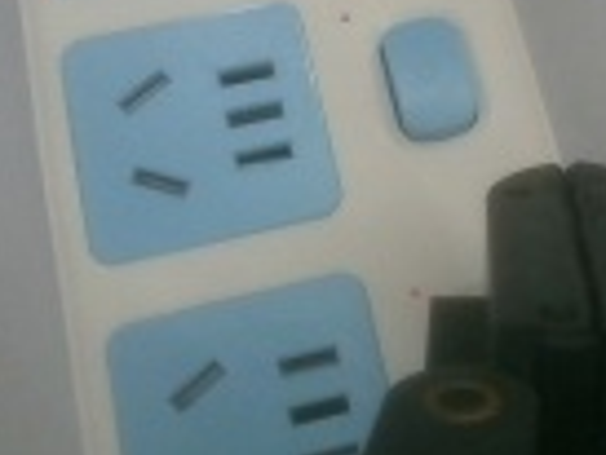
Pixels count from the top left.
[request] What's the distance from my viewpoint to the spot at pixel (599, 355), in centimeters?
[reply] Looks like 7.7 centimeters.
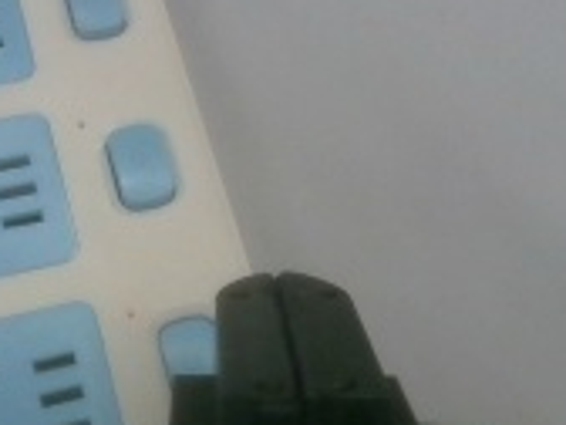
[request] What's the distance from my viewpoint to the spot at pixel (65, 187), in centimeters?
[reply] Looks like 14.4 centimeters.
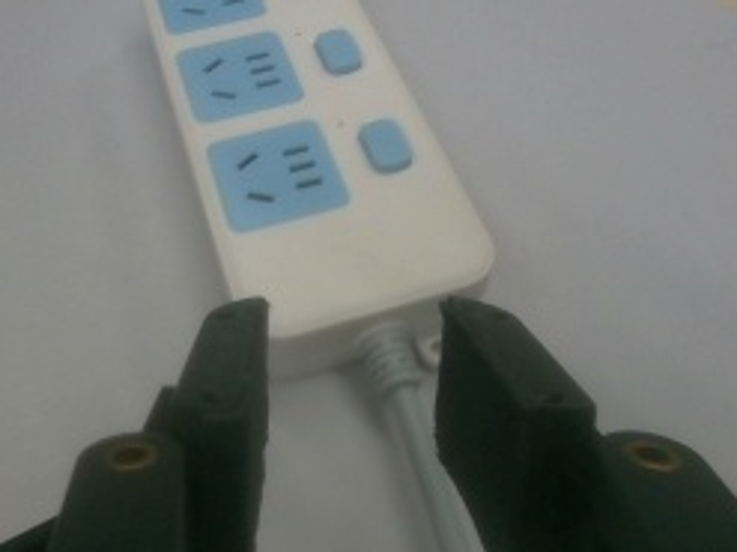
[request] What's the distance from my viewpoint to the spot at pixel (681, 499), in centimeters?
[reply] Looks like 6.6 centimeters.
